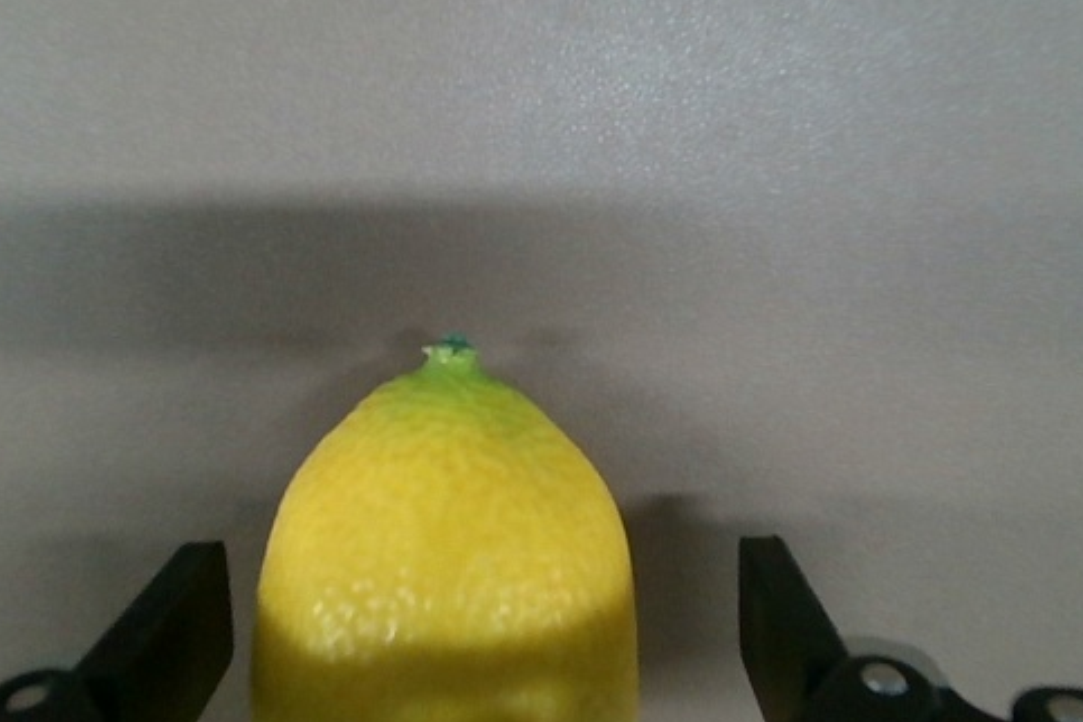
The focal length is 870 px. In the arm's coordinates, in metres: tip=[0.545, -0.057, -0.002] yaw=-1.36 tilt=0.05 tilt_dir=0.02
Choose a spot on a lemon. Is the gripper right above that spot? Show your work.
Lemon: at (445, 626)
Where the gripper would land: (486, 552)
Offset right in the picture ≈ -0.004 m
Offset up in the picture ≈ 0.011 m, ignoring height (the point only appears below the landing spot because of the viewpoint)
Picture right, in the arm's axes = (cos(yaw), sin(yaw)) = (cos(-1.36), sin(-1.36)) = (0.209, -0.978)
Picture up, in the arm's axes = (-sin(yaw), cos(yaw)) = (0.978, 0.209)
Move = offset right * picture right + offset up * picture up = -0.004 * (0.209, -0.978) + 0.011 * (0.978, 0.209) = (0.010, 0.006) m
Goal = tip + move = (0.545, -0.057) + (0.010, 0.006) = (0.555, -0.051) m
Distance to move = sqrt(0.010^2 + 0.006^2) = 0.012 m
Lined up (within 0.02 m)? 0.012 < 0.02, so yes
